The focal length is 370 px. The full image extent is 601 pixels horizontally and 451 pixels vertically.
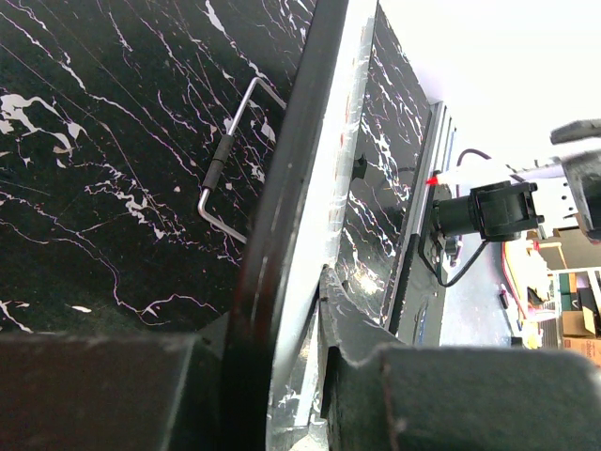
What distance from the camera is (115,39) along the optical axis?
0.251 metres

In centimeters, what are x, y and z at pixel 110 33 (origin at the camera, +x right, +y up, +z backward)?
(-13.2, 13.4, -24.9)

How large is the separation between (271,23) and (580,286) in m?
4.419

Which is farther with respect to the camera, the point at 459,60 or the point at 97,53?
the point at 459,60

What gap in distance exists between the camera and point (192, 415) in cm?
4.4

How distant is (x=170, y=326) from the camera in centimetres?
24.7

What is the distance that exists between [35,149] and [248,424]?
8.46 inches

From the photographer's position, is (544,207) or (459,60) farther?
(459,60)

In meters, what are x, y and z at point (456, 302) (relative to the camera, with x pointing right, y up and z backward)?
(0.274, -0.129, -0.645)

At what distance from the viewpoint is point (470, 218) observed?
0.572 metres

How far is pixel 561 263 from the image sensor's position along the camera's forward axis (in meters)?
3.931

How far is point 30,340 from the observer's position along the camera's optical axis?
0.035 m

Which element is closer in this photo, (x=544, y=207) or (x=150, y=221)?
(x=150, y=221)

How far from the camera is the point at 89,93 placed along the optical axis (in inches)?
9.12

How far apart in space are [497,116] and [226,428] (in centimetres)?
89.7

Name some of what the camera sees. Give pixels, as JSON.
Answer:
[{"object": "bent wire bracket", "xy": [219, 162]}]

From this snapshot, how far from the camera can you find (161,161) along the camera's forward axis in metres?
0.262

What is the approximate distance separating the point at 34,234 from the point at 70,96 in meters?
0.088
